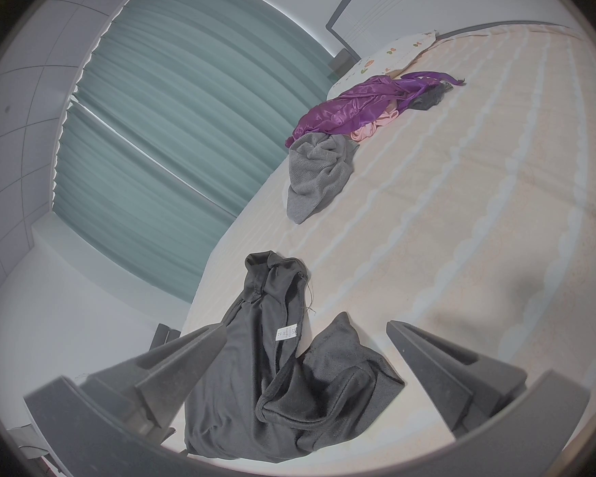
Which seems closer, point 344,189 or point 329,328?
point 329,328

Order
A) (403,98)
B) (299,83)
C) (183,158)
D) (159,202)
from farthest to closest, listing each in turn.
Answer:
1. (159,202)
2. (183,158)
3. (299,83)
4. (403,98)

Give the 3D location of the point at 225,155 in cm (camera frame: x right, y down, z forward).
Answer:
(-62.5, -71.2, 137.9)

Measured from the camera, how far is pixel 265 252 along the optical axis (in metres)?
0.393

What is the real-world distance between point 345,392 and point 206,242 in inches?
77.84

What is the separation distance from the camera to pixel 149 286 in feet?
6.436

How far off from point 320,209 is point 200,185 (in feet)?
5.018

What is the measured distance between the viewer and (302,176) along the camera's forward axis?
358mm

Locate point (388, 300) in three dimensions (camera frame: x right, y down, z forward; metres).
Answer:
(0.088, 0.061, 0.155)

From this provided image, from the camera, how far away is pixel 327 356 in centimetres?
15.7

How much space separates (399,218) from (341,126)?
1.019 feet

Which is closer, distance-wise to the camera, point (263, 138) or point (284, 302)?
point (284, 302)

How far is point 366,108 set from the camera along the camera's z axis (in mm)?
345

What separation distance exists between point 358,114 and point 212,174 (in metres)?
1.443

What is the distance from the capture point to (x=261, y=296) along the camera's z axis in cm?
33.8

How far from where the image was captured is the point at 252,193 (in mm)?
1600

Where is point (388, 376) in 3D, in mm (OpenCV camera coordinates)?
(74, 114, 112)

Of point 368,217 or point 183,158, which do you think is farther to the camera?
point 183,158

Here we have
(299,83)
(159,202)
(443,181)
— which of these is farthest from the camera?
(159,202)

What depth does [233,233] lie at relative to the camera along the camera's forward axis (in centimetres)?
108.1

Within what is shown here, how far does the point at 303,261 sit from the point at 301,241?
2.21 inches

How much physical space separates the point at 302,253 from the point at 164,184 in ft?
5.748

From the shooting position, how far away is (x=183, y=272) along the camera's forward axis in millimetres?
1972
